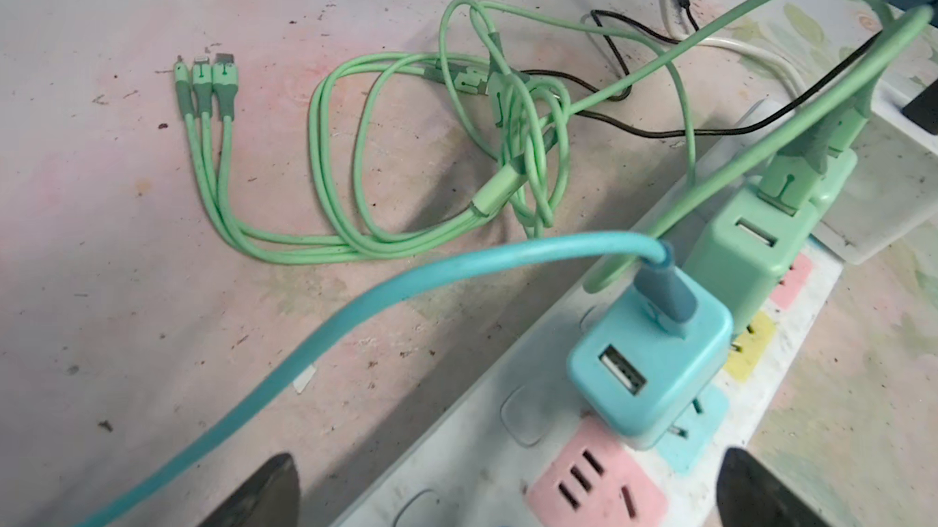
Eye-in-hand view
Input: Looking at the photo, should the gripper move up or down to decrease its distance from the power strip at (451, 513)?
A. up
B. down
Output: B
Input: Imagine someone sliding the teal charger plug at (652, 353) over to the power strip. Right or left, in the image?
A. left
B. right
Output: A
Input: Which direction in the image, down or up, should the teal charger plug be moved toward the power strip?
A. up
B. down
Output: B
